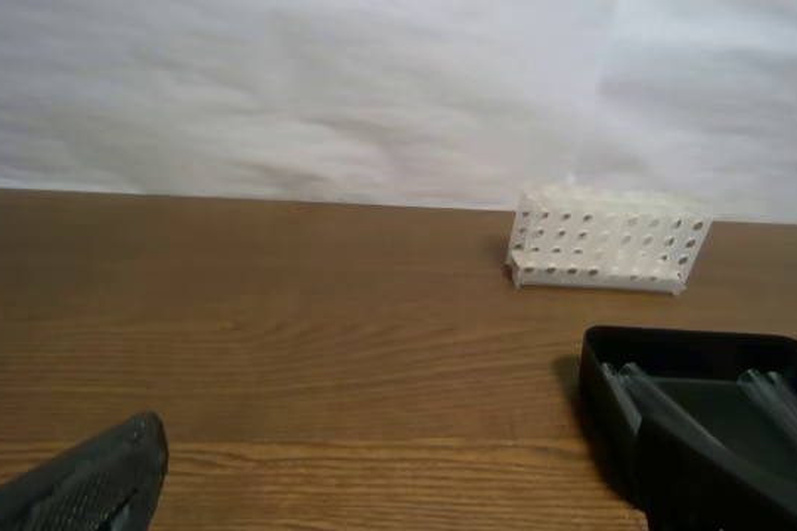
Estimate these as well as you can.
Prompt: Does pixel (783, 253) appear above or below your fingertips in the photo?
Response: In the photo, pixel (783, 253) is above the fingertips.

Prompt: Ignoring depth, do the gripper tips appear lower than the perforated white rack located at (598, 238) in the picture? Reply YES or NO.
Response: YES.

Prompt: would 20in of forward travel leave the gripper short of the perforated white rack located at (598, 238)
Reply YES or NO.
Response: NO

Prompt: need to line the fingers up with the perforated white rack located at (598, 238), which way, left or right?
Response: Easy: right.

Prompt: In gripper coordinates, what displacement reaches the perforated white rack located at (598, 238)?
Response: It's 6.9in to the right, 4.4in down and 14.7in forward in the gripper's frame.

